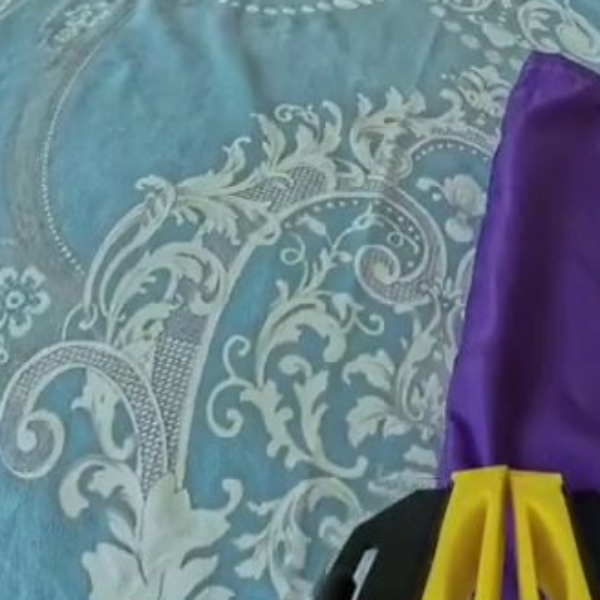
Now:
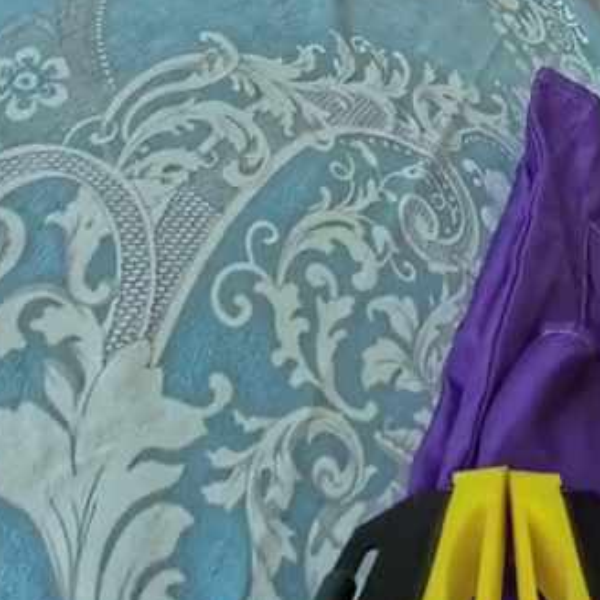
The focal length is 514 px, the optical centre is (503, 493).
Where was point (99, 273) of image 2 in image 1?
[122, 432]
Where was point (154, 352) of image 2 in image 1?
[177, 479]
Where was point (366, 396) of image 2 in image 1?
[356, 453]
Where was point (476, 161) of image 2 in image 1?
[432, 176]
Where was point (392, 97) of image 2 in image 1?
[329, 153]
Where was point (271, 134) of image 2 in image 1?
[221, 251]
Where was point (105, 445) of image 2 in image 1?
[161, 556]
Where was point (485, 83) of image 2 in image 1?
[430, 82]
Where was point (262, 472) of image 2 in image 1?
[278, 544]
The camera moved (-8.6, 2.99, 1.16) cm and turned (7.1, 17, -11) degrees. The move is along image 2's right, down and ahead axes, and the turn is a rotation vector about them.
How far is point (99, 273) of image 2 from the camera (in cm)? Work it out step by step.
Match in image 1: (122, 432)
Lens distortion: too large to triangulate
Estimated depth: about 13.5 cm
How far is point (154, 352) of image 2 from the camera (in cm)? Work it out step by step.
Match in image 1: (177, 479)
Lens distortion: too large to triangulate
Estimated depth: about 14.7 cm
